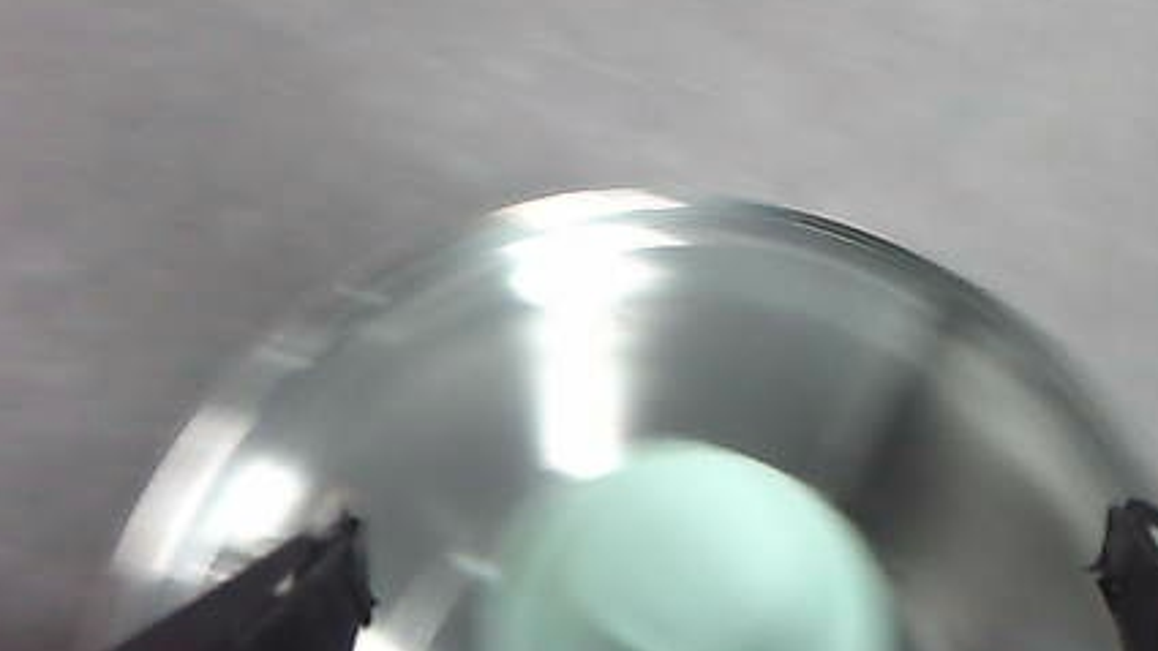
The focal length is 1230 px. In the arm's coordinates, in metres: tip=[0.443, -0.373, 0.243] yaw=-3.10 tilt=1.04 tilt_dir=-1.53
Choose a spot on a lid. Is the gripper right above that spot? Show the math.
Lid: pixel (668, 521)
Where the gripper would land: (747, 642)
Offset right in the picture ≈ -0.008 m
Offset up in the picture ≈ 0.012 m
Picture right, in the arm's axes = (cos(yaw), sin(yaw)) = (cos(-3.10), sin(-3.10)) = (-0.999, -0.042)
Picture up, in the arm's axes = (-sin(yaw), cos(yaw)) = (0.042, -0.999)
Move = offset right * picture right + offset up * picture up = -0.008 * (-0.999, -0.042) + 0.012 * (0.042, -0.999) = (0.008, -0.012) m
New position = tip + move = (0.443, -0.373) + (0.008, -0.012) = (0.451, -0.385) m
Distance to move = sqrt(0.008^2 + (-0.012)^2) = 0.014 m
Lined up (within 0.02 m)? 0.014 < 0.02, so yes
